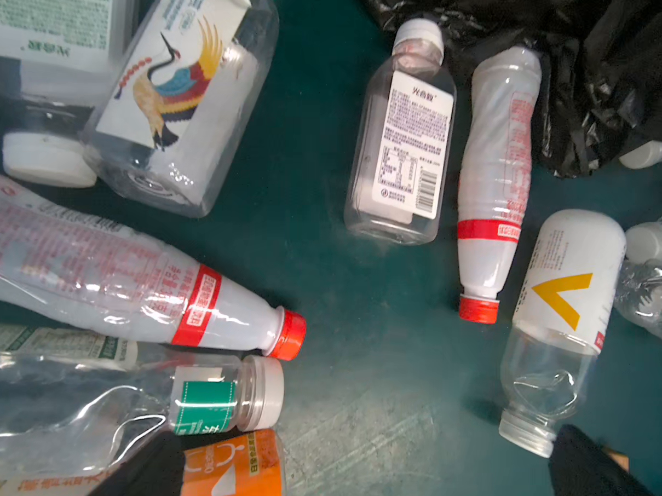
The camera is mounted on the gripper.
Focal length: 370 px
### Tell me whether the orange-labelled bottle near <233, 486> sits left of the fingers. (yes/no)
Yes.

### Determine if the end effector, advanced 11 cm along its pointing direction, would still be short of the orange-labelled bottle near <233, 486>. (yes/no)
No.

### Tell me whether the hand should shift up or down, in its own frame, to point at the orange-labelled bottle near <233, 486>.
Down.

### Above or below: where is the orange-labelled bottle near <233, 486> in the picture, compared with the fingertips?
Below.

